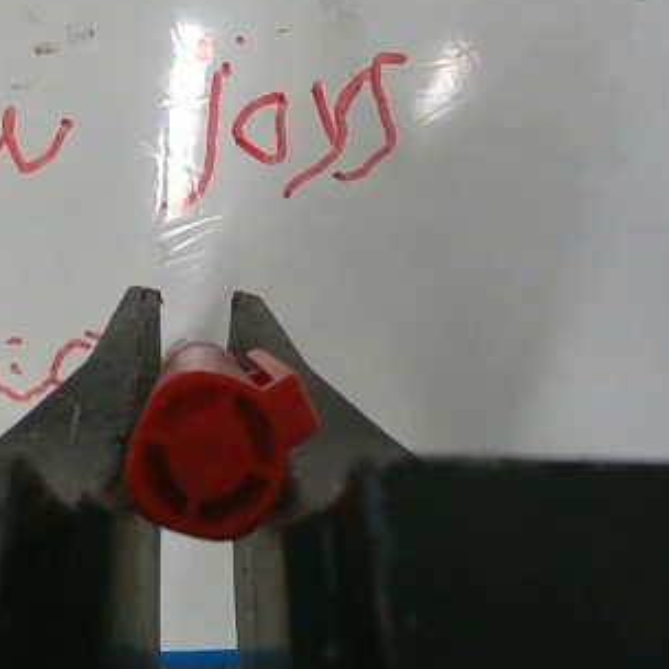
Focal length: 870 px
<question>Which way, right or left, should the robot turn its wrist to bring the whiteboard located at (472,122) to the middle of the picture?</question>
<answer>right</answer>
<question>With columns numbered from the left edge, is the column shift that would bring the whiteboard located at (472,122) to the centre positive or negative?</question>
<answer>negative</answer>
